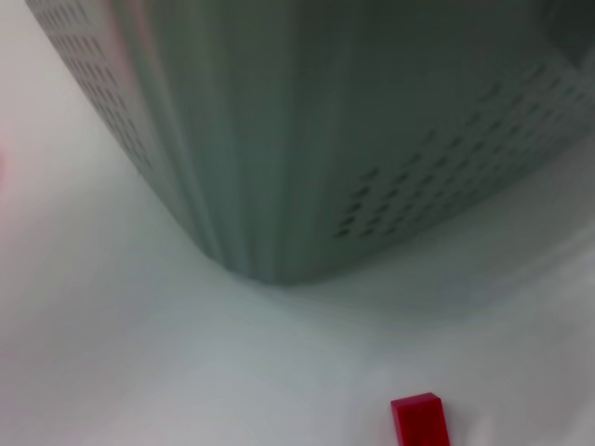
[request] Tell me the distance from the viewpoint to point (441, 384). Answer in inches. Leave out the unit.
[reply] 7.9
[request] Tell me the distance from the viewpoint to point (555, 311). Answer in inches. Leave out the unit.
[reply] 8.4
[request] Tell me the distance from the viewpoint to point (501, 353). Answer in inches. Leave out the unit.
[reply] 8.1
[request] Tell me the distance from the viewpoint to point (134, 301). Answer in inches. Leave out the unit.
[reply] 8.2
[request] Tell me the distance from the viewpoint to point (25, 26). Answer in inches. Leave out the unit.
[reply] 9.9
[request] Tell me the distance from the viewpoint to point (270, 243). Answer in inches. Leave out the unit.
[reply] 6.4
